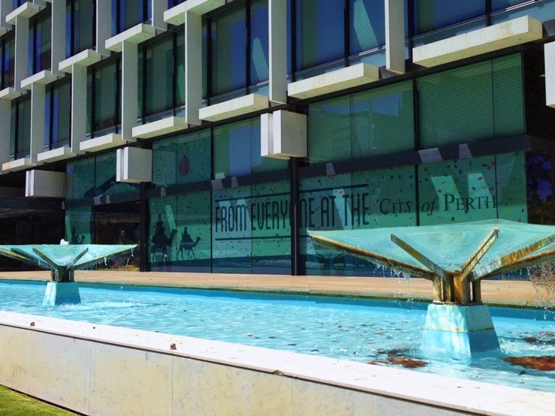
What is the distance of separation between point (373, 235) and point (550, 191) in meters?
10.1

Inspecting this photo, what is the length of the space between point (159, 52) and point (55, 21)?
7.10 meters

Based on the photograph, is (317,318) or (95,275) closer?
(317,318)

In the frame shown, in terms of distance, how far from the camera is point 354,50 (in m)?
17.9

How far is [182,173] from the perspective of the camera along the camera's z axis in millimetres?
23801

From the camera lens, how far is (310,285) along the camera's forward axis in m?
12.8

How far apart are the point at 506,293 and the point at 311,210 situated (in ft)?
30.6

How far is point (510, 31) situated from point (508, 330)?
8.01m

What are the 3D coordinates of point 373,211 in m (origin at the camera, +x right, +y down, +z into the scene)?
(2.66, 0.09, 17.30)

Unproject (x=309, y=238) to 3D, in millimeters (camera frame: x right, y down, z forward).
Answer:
(964, 932, 19072)

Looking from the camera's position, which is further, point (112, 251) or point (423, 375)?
point (112, 251)

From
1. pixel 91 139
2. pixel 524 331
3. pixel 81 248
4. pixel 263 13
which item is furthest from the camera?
pixel 91 139

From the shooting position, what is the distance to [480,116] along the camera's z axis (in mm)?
15284

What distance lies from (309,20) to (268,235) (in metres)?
6.89

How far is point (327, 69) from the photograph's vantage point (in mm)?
18605

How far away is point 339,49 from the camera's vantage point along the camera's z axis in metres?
18.3

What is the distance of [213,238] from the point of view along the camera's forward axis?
22219 mm

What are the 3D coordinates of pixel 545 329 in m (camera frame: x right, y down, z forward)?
(3.33, 1.51, 7.82)

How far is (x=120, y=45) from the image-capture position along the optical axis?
25.0 metres

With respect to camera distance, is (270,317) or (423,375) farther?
(270,317)

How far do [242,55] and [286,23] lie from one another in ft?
7.72

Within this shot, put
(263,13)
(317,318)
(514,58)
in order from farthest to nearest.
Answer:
1. (263,13)
2. (514,58)
3. (317,318)

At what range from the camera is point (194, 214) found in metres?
23.1
